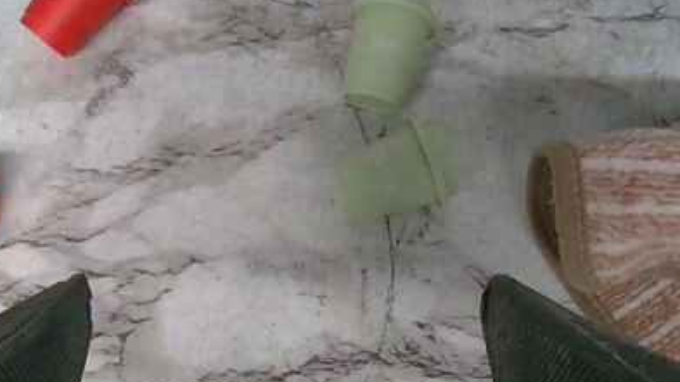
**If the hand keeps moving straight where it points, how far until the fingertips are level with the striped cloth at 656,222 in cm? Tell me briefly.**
Roughly 5.1 cm.

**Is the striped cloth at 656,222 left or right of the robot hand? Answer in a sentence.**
The answer is right.

